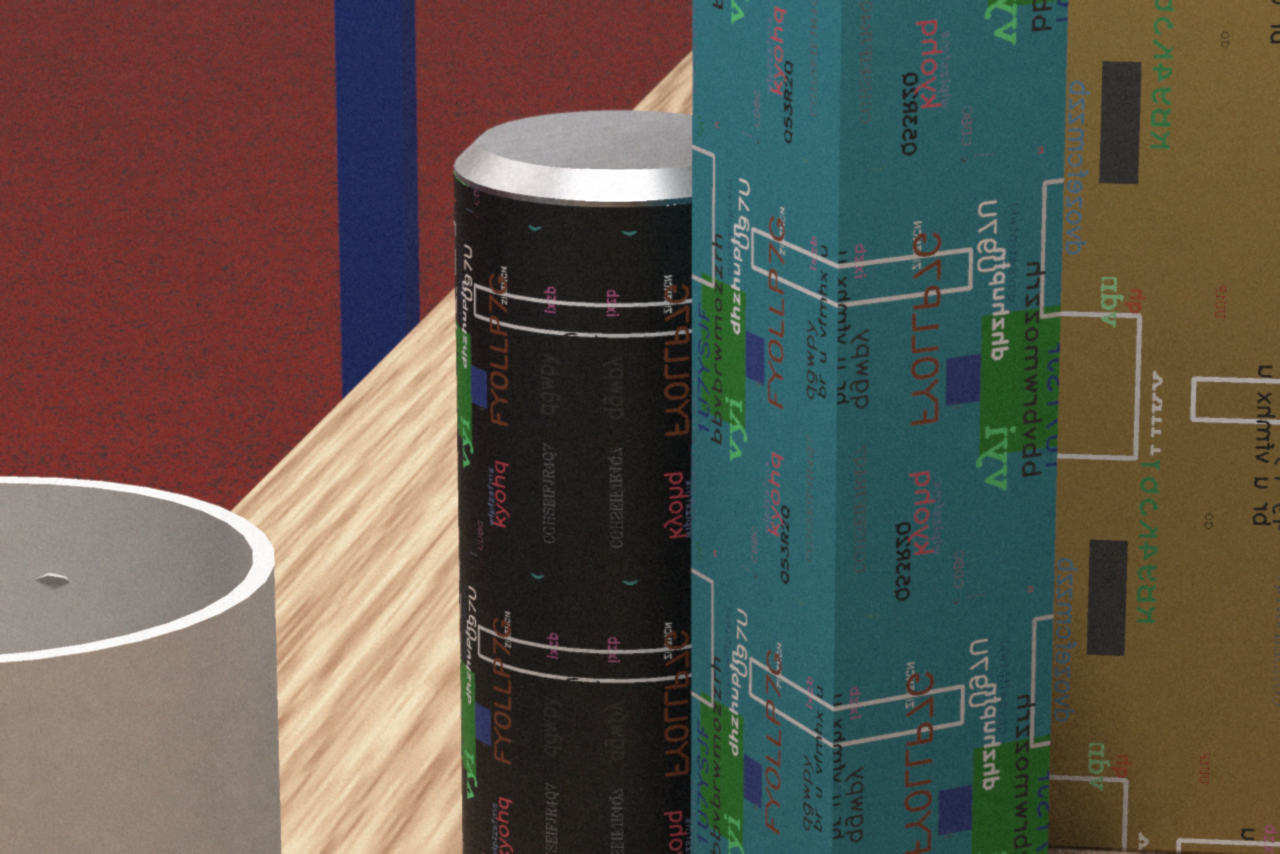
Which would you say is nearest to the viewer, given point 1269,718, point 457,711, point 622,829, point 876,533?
point 876,533

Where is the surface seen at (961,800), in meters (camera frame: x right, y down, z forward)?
(0.049, 0.057, 0.702)

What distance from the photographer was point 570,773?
2.457 feet

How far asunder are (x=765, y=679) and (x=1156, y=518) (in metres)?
0.112

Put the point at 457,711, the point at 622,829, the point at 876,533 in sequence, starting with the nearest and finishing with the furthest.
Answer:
the point at 876,533
the point at 622,829
the point at 457,711

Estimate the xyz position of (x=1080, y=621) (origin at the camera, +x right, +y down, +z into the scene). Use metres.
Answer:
(0.076, 0.034, 0.798)

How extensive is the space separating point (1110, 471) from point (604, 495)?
0.102 metres

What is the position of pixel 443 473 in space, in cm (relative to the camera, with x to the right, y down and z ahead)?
(-4.4, 1.0, 103.3)

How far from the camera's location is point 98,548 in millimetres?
696

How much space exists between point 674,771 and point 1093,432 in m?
0.099

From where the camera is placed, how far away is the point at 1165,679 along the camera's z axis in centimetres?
79.9

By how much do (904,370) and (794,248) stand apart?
24mm

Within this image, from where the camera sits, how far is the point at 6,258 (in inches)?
147.06

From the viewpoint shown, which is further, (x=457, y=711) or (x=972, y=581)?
(x=457, y=711)

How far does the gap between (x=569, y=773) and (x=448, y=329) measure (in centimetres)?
41.5

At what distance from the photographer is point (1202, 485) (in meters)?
0.788

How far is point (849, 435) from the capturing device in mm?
677

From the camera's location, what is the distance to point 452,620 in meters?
0.933

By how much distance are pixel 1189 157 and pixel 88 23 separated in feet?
13.088

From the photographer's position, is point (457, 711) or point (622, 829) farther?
point (457, 711)

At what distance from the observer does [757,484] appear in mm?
700

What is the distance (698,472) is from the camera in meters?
0.718

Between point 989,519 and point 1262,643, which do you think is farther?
point 1262,643
